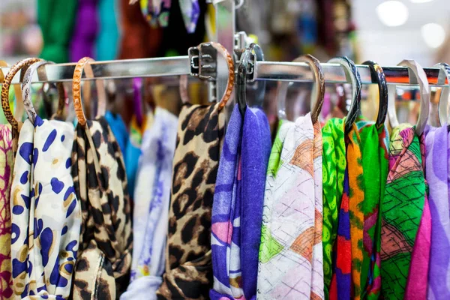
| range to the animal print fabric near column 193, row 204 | 26.3 inches |
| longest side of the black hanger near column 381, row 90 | 3.2 inches |
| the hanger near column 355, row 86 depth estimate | 25.3 inches |
